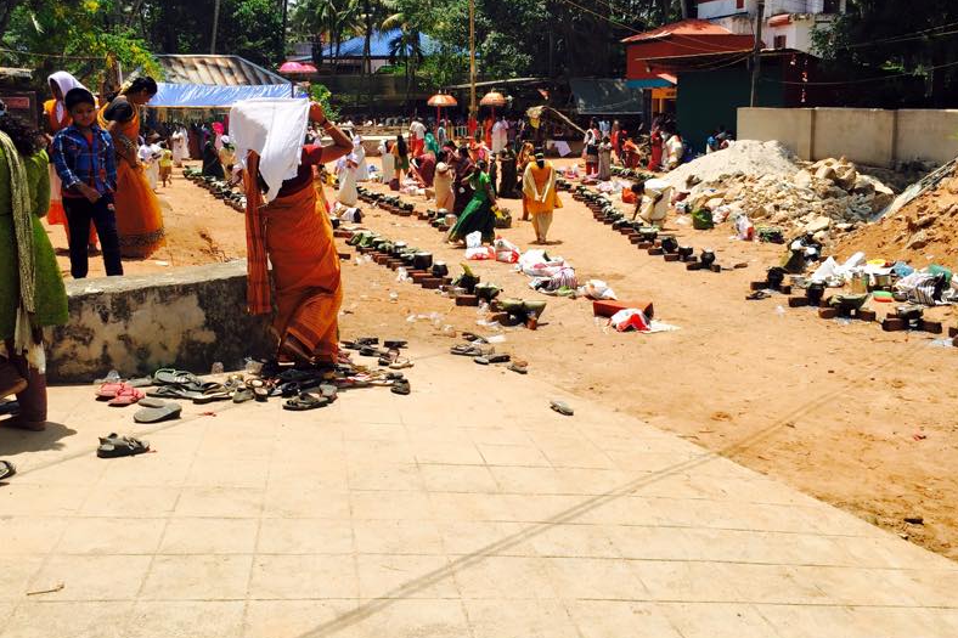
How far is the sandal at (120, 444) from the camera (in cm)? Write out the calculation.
Endpoints: (96, 449), (149, 444)
Real size ≈ 25.6 cm
Size in the image = √((149 − 96)² + (449 − 444)²) = 53 px
Focal length ≈ 1020 px
Distance = focal length × real size / size in the image = 1020 × 25.6 / 53 = 492.7 cm
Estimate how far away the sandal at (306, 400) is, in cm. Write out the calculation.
Endpoints: (282, 406), (336, 396)
Real size ≈ 32.0 cm
Size in the image = √((336 − 282)² + (406 − 396)²) = 55 px
Distance = focal length × real size / size in the image = 1020 × 32.0 / 55 = 593.5 cm
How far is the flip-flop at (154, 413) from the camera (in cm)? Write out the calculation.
Endpoints: (134, 411), (181, 411)
Real size ≈ 25.0 cm
Size in the image = 181 − 134 = 47 px
Distance = focal length × real size / size in the image = 1020 × 25.0 / 47 = 542.6 cm
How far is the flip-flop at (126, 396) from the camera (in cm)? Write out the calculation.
Endpoints: (110, 397), (146, 396)
Real size ≈ 19.8 cm
Size in the image = √((146 − 110)² + (397 − 396)²) = 36 px
Distance = focal length × real size / size in the image = 1020 × 19.8 / 36 = 561.0 cm
